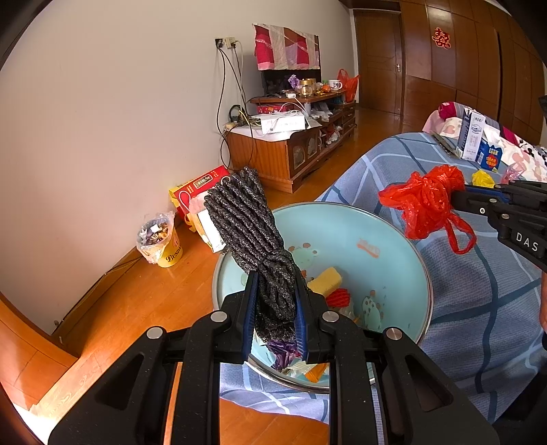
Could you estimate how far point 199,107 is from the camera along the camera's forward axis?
3.555ft

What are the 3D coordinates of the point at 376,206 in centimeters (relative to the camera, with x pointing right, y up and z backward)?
(15.9, 2.9, -30.1)

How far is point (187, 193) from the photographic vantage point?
3.389 ft

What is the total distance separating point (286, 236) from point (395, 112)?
402.0 centimetres

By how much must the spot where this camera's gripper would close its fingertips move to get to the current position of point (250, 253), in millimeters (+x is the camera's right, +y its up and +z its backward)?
(-15, 17, -3)

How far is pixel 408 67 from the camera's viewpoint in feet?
6.692

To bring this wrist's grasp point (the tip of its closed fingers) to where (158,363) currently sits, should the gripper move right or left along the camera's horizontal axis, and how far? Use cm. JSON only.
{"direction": "left", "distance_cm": 3.7}

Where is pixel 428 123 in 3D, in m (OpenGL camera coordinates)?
(1.704, 1.122, -1.666)

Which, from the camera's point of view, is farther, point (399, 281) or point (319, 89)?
point (319, 89)

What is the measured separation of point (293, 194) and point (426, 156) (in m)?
1.018

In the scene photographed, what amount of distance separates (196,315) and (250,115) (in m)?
1.292

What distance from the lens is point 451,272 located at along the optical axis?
16.3 centimetres

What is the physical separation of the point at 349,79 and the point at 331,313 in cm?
223.4

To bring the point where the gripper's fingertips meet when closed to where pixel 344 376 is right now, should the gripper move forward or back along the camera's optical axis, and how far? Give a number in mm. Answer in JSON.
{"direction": "back", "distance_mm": 83}

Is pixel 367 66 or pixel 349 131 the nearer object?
pixel 349 131

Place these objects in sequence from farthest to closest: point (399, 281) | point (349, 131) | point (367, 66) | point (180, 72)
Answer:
point (367, 66), point (349, 131), point (180, 72), point (399, 281)

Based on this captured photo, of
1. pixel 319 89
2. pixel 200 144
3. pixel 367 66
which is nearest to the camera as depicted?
pixel 200 144

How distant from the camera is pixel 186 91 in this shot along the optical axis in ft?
3.175

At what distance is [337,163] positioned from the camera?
161.3 centimetres

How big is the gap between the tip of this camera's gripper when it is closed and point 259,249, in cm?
2.2

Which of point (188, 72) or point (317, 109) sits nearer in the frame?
point (188, 72)

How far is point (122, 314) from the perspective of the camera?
78.4cm

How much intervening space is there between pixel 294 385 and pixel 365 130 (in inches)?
108.41

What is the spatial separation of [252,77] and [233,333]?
64.39 inches

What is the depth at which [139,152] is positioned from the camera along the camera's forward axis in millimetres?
900

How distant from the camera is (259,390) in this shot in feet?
0.928

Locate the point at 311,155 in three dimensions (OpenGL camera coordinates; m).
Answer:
(0.263, 0.490, -1.405)
